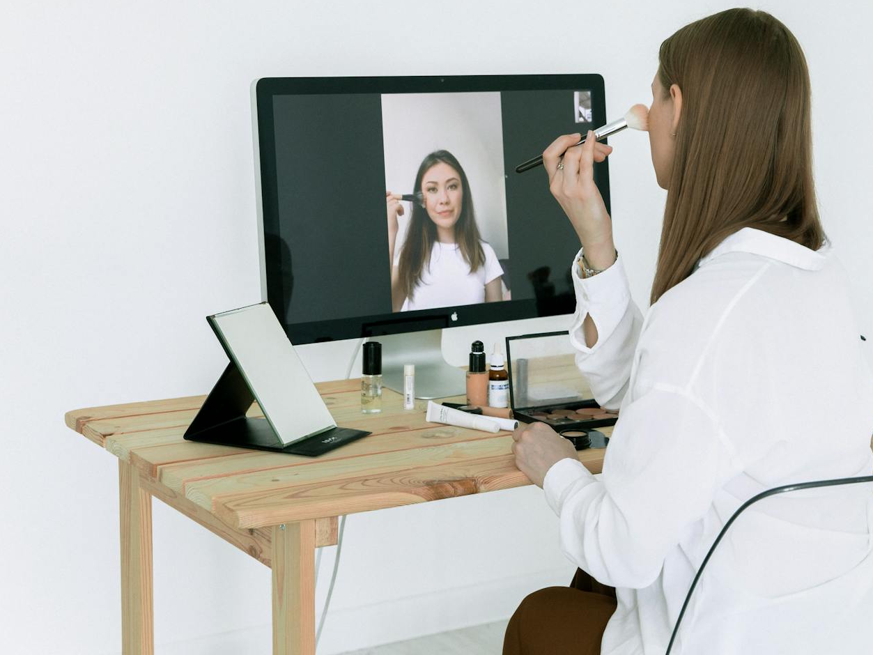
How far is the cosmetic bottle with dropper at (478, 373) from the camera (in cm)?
196.3
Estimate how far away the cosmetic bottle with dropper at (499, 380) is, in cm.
193.4
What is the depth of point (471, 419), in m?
1.823
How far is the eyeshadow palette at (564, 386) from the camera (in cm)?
191.9
